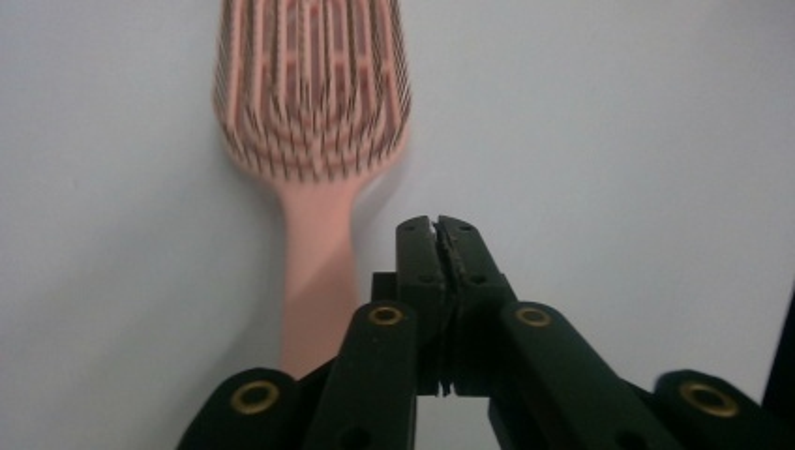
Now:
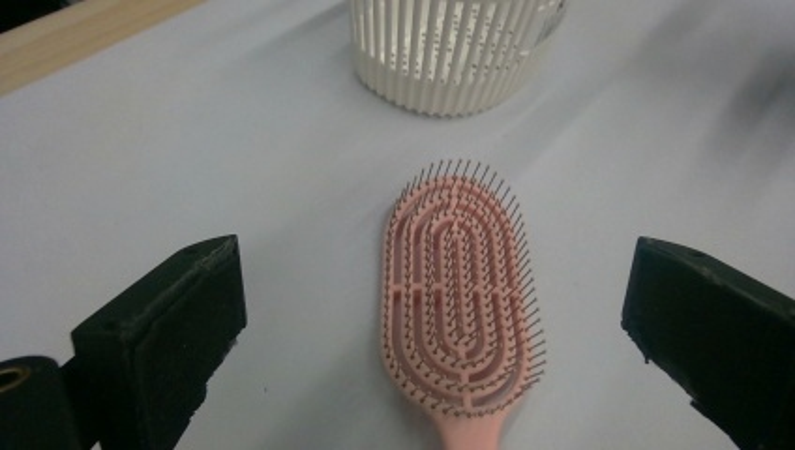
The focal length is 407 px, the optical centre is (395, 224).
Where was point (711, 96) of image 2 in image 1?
out of view
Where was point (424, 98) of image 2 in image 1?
out of view
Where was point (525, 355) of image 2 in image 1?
[395, 123]
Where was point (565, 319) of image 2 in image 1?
[452, 99]
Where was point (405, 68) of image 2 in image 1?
out of view
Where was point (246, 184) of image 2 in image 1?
out of view
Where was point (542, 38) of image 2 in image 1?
out of view
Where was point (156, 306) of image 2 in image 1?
on the gripper
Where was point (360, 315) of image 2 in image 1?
[200, 101]
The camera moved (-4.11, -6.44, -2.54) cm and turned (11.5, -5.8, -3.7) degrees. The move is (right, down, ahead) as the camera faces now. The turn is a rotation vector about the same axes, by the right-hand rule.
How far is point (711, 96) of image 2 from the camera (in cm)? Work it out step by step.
Match in image 1: out of view, so can't triangulate
Depth ≈ 29.9 cm
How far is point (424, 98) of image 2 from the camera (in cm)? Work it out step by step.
Match in image 1: out of view, so can't triangulate
Depth ≈ 25.2 cm
